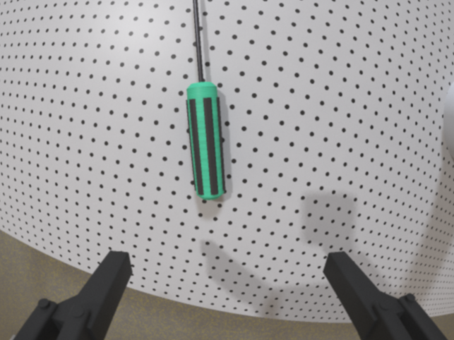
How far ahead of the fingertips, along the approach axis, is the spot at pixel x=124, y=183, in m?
About 0.082 m.

